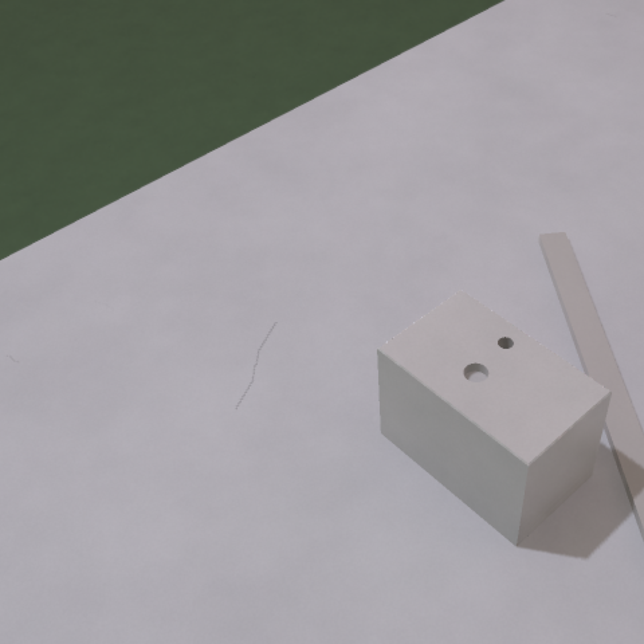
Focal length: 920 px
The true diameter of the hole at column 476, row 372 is 0.8 cm.
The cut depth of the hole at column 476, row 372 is 0.4 cm.
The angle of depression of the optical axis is 46°.
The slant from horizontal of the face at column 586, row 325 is 0°.
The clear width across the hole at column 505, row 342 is 0.5 cm.
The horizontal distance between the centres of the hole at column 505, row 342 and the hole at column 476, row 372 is 1.7 cm.
